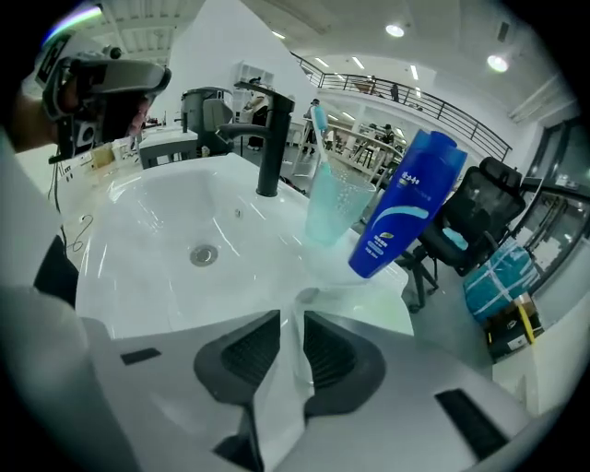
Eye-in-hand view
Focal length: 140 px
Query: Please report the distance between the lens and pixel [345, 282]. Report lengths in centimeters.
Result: roughly 16.3cm
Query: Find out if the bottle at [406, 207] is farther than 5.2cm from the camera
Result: yep
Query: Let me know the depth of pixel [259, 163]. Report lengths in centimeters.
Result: roughly 186.0cm
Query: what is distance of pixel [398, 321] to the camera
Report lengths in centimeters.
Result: roughly 12.2cm
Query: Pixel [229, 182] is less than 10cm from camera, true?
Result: nope
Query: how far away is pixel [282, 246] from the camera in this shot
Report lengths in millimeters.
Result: roughly 191mm
